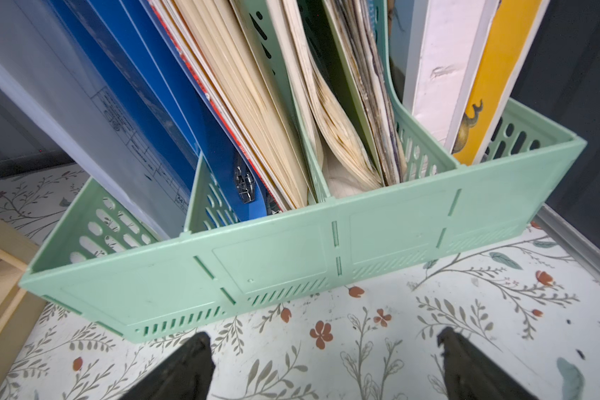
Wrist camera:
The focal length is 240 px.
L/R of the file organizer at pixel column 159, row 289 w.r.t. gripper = left
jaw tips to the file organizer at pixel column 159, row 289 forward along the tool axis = 0.050 metres
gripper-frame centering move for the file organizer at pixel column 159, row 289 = 0.109 metres to the left, then 0.022 metres down
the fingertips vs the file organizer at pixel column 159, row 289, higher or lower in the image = lower
